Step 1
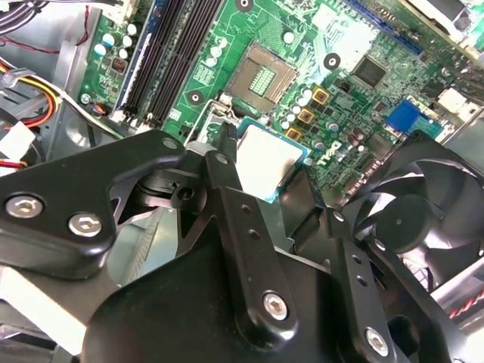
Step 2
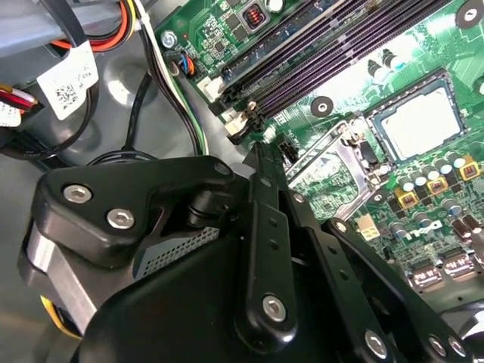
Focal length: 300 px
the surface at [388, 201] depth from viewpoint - 7.7 in
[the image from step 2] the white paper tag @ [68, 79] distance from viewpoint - 3.2 in
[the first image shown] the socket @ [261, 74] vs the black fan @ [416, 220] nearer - the black fan
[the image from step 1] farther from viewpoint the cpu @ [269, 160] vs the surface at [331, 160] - the surface at [331, 160]
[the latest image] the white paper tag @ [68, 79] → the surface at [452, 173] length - 8.0 in
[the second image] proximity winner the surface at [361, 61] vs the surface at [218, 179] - the surface at [218, 179]
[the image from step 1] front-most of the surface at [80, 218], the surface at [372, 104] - the surface at [80, 218]
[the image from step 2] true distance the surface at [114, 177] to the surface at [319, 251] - 2.5 in
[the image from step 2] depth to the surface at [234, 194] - 4.4 in
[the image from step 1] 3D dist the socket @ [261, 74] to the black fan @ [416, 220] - 5.6 in
